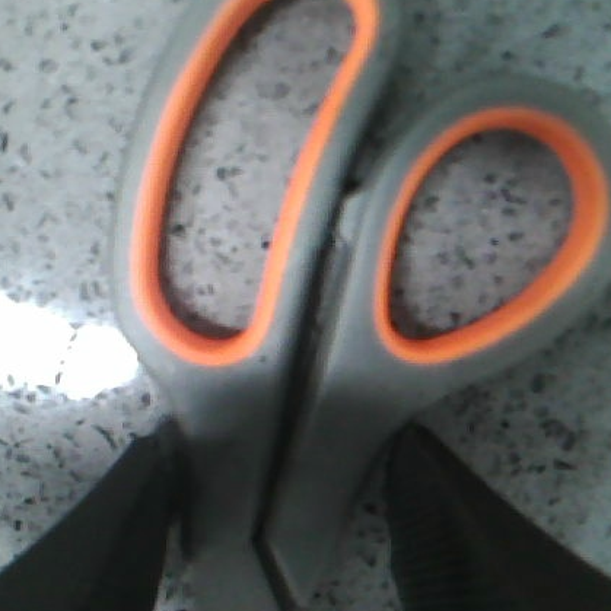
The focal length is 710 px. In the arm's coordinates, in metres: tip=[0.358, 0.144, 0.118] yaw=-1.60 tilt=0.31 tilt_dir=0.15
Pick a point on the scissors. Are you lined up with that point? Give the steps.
Scissors: at (292, 404)
Spot straight below the gripper: (286, 485)
Offset right in the picture ≈ 0.002 m
Offset up in the picture ≈ 0.013 m
Picture right, in the arm's axes = (cos(yaw), sin(yaw)) = (cos(-1.60), sin(-1.60)) = (-0.029, -1.000)
Picture up, in the arm's axes = (-sin(yaw), cos(yaw)) = (1.000, -0.029)
Move = offset right × picture right + offset up × picture up = 0.002 × (-0.029, -1.000) + 0.013 × (1.000, -0.029) = (0.013, -0.002) m
Goal = tip + move = (0.358, 0.144) + (0.013, -0.002) = (0.371, 0.142) m
Length of the move = √(0.013² + (-0.002)²) = 0.013 m
Lined up (within 0.02 m)? 0.013 < 0.02, so yes
